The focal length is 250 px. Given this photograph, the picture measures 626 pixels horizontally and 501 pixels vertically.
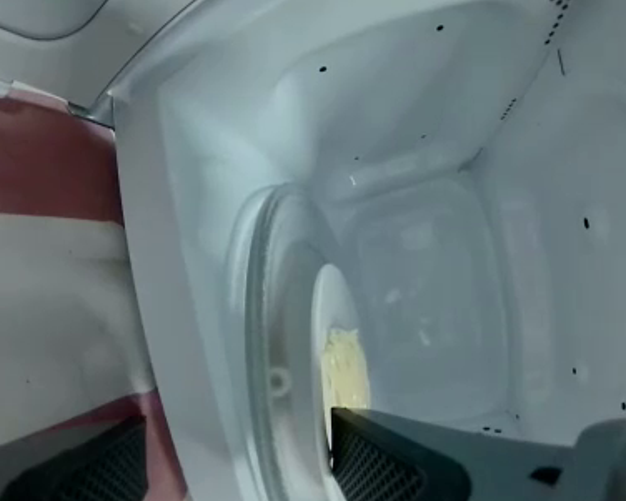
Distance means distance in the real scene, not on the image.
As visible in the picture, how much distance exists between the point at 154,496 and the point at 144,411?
0.04 meters

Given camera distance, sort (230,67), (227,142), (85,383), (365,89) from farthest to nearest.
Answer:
(365,89), (227,142), (230,67), (85,383)

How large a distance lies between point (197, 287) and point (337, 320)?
106mm

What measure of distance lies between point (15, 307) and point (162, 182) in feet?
0.21

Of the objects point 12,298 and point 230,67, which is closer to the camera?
point 12,298

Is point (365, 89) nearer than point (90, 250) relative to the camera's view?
No

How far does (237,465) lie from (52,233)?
0.10m

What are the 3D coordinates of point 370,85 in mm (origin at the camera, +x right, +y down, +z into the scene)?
(39, -101, 150)

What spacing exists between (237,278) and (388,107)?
16.7 cm

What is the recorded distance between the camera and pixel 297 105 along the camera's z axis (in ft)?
0.45

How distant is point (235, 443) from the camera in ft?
0.20

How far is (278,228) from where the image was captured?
0.415 feet

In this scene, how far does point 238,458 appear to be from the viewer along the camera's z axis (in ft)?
0.20

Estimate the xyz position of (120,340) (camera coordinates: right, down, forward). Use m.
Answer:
(-0.073, 0.034, 0.074)

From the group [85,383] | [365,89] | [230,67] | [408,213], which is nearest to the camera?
[85,383]

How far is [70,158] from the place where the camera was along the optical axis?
72 millimetres

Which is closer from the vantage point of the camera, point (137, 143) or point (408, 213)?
point (137, 143)

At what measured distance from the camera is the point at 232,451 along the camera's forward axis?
0.06m

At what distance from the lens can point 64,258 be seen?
0.06 meters

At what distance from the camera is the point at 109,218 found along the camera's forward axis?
0.08 m

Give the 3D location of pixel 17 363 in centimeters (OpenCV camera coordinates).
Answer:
(-8.6, 3.2, 3.7)

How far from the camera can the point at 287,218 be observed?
142 millimetres

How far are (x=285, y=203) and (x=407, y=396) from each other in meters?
0.27
